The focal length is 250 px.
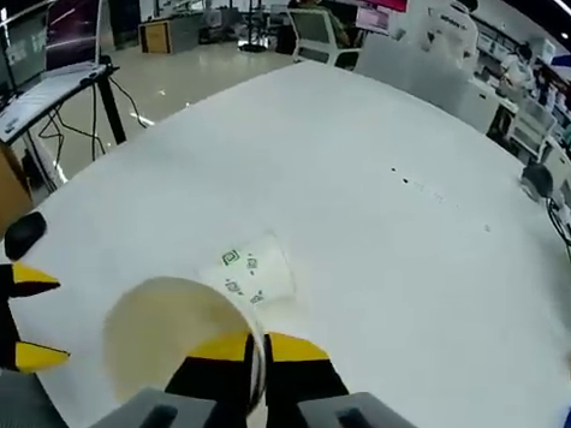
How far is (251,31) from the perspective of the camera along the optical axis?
354.3 cm

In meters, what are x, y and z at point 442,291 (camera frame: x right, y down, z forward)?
(0.220, 0.106, 0.290)

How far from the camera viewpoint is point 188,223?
12.66 inches

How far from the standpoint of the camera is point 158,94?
2.217 metres

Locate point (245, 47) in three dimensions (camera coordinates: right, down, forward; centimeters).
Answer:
(-56.5, -268.6, 340.6)

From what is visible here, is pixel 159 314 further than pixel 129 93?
No

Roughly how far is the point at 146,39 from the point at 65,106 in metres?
2.210

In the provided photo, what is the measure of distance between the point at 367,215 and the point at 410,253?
86 millimetres

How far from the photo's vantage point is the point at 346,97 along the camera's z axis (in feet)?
2.214

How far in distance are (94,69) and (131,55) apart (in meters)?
4.993

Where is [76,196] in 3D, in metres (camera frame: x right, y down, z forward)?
(-0.359, -0.029, 0.328)

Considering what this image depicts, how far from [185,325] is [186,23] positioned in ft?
15.621

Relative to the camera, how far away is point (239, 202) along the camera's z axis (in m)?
0.357

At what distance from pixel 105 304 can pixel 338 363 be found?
0.268 metres

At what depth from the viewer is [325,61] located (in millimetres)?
1695

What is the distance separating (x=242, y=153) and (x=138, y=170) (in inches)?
7.41

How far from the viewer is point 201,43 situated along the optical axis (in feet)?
12.186

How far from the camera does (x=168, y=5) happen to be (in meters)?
3.207

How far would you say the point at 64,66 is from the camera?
35.5 centimetres

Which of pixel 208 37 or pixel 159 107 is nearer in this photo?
pixel 159 107

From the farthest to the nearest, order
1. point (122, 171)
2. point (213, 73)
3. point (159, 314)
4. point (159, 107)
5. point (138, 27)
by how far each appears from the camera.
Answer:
point (138, 27) → point (213, 73) → point (159, 107) → point (122, 171) → point (159, 314)

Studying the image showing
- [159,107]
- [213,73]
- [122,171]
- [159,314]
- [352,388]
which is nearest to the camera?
[159,314]

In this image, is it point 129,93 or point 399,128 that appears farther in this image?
point 129,93
